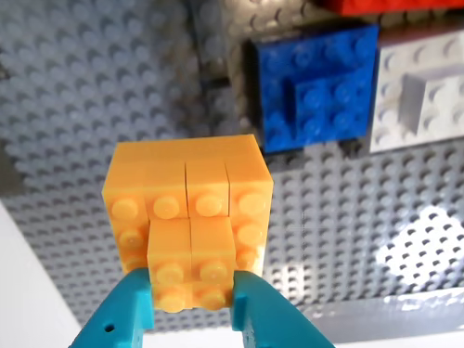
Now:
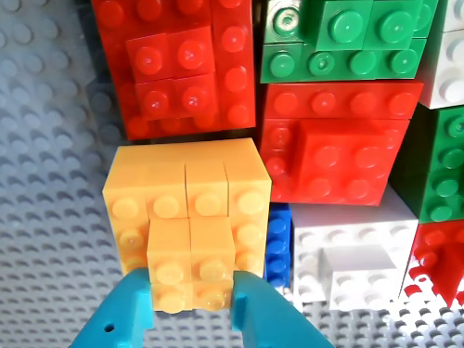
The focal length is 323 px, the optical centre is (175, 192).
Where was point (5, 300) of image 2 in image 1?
[58, 215]
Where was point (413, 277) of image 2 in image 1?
out of view
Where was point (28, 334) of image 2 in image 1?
[80, 256]
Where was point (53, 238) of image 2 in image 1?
[113, 131]
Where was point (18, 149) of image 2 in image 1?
[82, 18]
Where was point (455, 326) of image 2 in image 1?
out of view
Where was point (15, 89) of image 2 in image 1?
out of view
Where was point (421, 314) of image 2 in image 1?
out of view
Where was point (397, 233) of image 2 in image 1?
out of view
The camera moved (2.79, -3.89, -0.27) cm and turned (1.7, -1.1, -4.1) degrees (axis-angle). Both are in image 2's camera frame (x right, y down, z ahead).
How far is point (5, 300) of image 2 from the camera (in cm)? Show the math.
In image 1: (58, 215)
Lens distortion: small
Corrected for the turn = (58, 215) rotated by (-1.7, 1.1, 4.1) degrees = (63, 216)
Disparity in y = 216 - 300 = -84 px
Pixels from centre = 216 - 192 = 24 px
Depth = (focal length * move down - pixels from centre * move ahead) / disparity = (323 * (-3.89) - 24 * (-0.27)) / (-84) = (-1256.47 - (-6.48)) / (-84) = -1249.99 / (-84) = 14.9 cm
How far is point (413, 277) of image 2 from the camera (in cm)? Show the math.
In image 1: out of view, so can't triangulate
Depth ~ 9.3 cm
